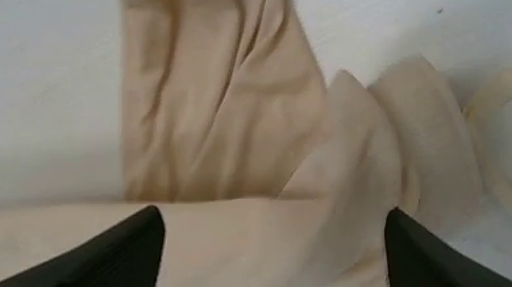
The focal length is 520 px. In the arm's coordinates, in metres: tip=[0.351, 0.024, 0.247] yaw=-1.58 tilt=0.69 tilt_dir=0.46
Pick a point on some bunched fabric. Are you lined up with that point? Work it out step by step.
Bunched fabric: pixel (216, 73)
Spot straight below the gripper: (401, 95)
Error right in the picture: about -0.143 m
Error up in the picture: about 0.009 m
Picture right, in the arm's axes = (cos(yaw), sin(yaw)) = (cos(-1.58), sin(-1.58)) = (-0.009, -1.000)
Picture up, in the arm's axes = (-sin(yaw), cos(yaw)) = (1.000, -0.009)
Move = error right * picture right + error up * picture up = -0.143 * (-0.009, -1.000) + 0.009 * (1.000, -0.009) = (0.010, 0.143) m
Target = tip + move = (0.351, 0.024) + (0.010, 0.143) = (0.361, 0.167) m
Distance to move = sqrt(0.010^2 + 0.143^2) = 0.143 m
Lined up (within 0.02 m)? 0.143 >= 0.02, so no
